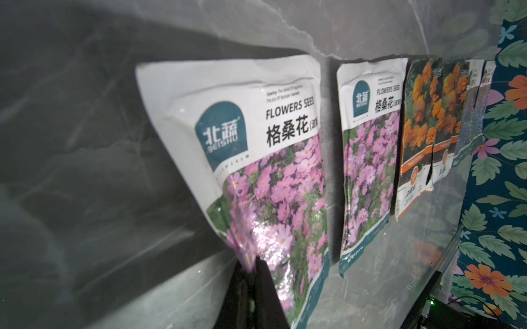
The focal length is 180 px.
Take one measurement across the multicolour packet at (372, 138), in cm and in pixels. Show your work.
Real size: about 16.4 cm
Edges: (372, 62), (374, 237)
Size in the image = sqrt((374 - 372)^2 + (237 - 62)^2) = 175 px
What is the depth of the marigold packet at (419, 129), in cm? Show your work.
Real size: about 17.7 cm
Edges: (414, 200), (426, 58)
Size in the image = sqrt((426 - 414)^2 + (200 - 58)^2) = 143 px
Distance = focal length * real size / size in the image = 180 * 17.7 / 143 = 22.3 cm
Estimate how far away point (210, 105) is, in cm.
7.6
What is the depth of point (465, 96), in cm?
29.8
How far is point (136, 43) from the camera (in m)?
0.068
